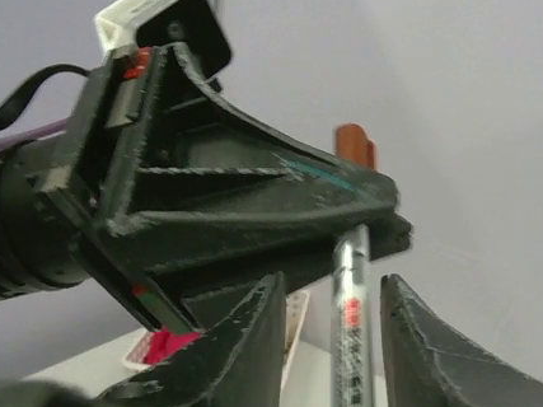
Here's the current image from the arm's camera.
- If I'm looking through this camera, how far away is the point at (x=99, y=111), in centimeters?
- 19.7 cm from the camera.
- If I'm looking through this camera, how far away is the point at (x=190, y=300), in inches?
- Around 7.2 in.
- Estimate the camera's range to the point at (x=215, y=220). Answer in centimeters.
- I'd say 16.0 cm.
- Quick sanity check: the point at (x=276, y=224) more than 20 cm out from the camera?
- no
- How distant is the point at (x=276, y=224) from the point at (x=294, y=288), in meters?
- Straight line: 0.029 m.
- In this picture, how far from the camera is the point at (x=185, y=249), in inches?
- 6.5 in, roughly.
